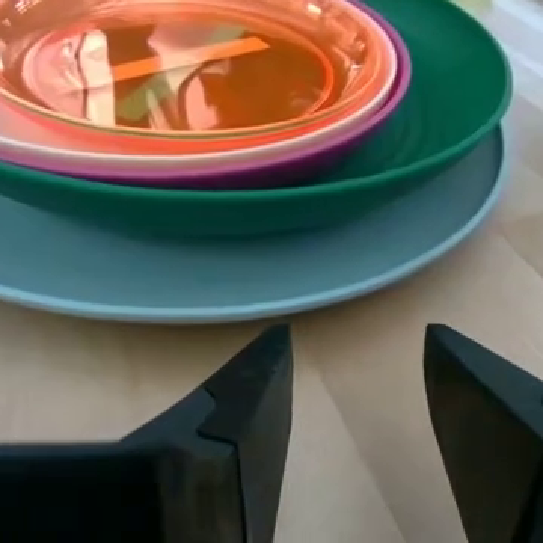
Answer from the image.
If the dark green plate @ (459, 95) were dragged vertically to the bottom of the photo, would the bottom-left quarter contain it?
no

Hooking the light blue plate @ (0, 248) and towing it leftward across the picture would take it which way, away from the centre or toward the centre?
away from the centre

